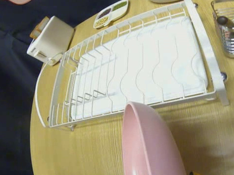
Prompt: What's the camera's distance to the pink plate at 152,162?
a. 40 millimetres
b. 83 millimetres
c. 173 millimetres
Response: b.

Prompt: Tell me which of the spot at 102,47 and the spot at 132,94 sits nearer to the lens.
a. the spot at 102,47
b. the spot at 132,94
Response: b.

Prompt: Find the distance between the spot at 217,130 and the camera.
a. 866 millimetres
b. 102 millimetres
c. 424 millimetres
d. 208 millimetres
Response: d.

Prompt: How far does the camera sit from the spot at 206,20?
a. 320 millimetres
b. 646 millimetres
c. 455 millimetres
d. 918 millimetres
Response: a.

